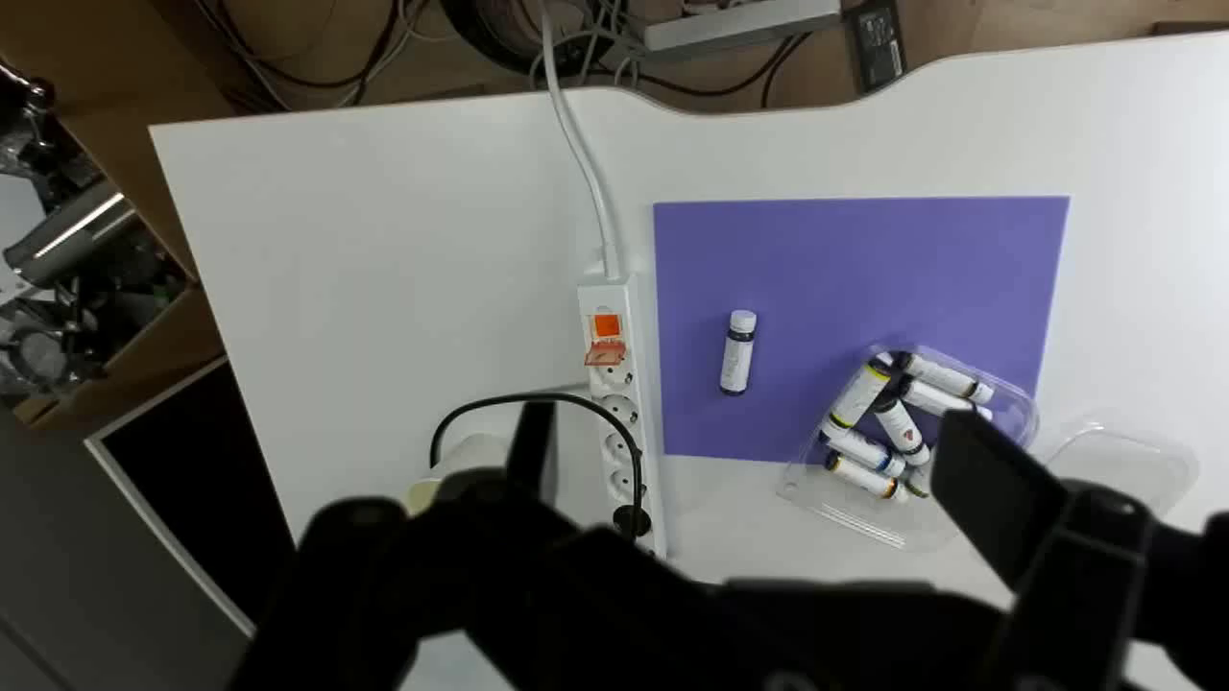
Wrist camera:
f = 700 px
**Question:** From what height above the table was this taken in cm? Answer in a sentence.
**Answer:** It's 60.0 centimeters up.

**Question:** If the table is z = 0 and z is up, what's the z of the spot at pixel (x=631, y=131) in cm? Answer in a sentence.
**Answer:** Its height is 0.0 centimeters.

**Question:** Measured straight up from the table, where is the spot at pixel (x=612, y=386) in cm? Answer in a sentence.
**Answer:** It's 3.3 centimeters up.

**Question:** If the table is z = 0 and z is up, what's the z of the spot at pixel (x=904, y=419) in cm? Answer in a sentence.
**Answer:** It's 3.1 centimeters up.

